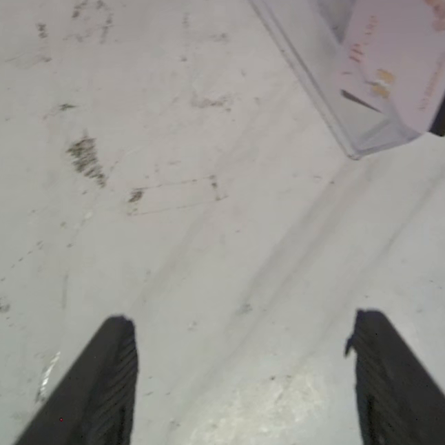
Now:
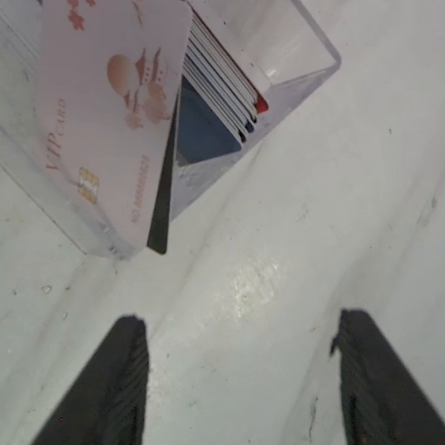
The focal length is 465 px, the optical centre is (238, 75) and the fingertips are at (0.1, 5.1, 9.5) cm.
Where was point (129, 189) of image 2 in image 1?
[422, 82]
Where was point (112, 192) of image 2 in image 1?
[404, 86]
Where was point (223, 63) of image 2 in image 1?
out of view
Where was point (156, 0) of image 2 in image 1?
out of view
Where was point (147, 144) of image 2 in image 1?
out of view
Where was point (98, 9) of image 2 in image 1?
out of view
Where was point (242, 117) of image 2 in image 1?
out of view
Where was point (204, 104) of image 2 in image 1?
out of view
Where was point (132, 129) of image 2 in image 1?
[436, 32]
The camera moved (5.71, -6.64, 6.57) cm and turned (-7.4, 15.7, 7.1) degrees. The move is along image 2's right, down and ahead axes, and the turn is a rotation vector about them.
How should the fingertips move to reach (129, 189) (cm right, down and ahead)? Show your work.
Same point in image 1: (422, 82)
Lens distortion: small
Without the rotation = (422, 82) rotated by (7.4, -15.7, -7.1) degrees = (283, 9)
Disparity in y = 9 - 189 = -180 px
Pixels from centre = 9 - 75 = -66 px
Depth = (focal length × move down - pixels from centre × move ahead) / disparity = (465 × (-6.64) - (-66) × 6.57) / (-180) = (-3087.6 - (-433.62)) / (-180) = -2653.98 / (-180) = 14.7 cm
Right of the camera ≈ -3.5 cm
Down from the camera ≈ 3.4 cm
From the fingertips = (right, down, depth) - fingertips = (-3.5, 3.4, 14.7) - (0.1, 5.1, 9.5) = (-3.6, -1.7, 5.2) cm
Would closing now pinch that exact spot? no
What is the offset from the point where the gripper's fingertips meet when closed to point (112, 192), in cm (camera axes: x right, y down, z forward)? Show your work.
Same point in image 1: (404, 86)
Lens distortion: small
Without the rotation = (404, 86) rotated by (7.4, -15.7, -7.1) degrees = (267, 15)
Disparity in y = 15 - 192 = -177 px
Pixels from centre = 15 - 75 = -60 px
Depth = (focal length × move down - pixels from centre × move ahead) / disparity = (465 × (-6.64) - (-60) × 6.57) / (-177) = (-3087.6 - (-394.2)) / (-177) = -2693.4 / (-177) = 15.2 cm
Right of the camera ≈ -4.1 cm
Down from the camera ≈ 3.6 cm
From the fingertips = (right, down, depth) - fingertips = (-4.1, 3.6, 15.2) - (0.1, 5.1, 9.5) = (-4.2, -1.5, 5.7) cm
Would closing now pinch that exact spot? no
